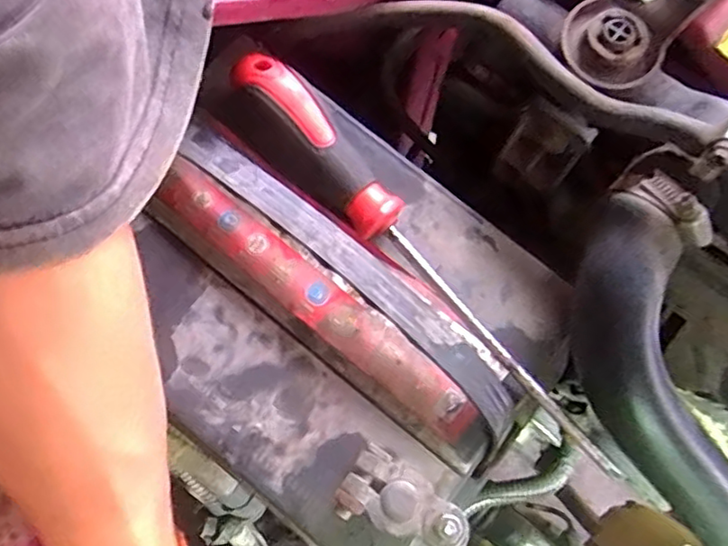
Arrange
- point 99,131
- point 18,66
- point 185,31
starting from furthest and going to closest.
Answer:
point 185,31 > point 99,131 > point 18,66

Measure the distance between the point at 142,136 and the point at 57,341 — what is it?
7.6 cm

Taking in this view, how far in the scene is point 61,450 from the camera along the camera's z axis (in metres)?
0.228

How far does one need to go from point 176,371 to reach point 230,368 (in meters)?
0.024

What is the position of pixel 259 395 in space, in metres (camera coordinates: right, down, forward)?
(-0.047, 0.055, 0.280)

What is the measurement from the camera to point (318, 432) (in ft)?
0.909

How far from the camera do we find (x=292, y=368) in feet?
0.932

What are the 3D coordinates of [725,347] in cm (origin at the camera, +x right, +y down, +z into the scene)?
(17.9, 3.7, 31.0)

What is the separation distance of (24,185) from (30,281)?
0.031 metres

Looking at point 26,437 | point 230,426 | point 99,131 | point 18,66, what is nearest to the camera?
point 18,66

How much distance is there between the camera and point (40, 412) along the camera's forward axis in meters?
0.217

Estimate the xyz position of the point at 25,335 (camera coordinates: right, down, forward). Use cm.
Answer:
(-10.8, 2.0, 20.0)

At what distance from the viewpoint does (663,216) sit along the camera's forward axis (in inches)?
10.07

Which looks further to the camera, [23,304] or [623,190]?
[623,190]

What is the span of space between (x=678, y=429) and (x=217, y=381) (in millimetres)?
200

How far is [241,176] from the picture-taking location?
27.9 cm

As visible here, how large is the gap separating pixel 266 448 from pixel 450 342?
93 millimetres

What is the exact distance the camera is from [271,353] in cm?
28.5

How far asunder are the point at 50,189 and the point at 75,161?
0.036ft

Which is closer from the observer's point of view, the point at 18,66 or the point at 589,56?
the point at 18,66

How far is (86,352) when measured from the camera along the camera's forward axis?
0.699 feet

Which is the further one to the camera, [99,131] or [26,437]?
[26,437]

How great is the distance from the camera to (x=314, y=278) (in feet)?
0.962
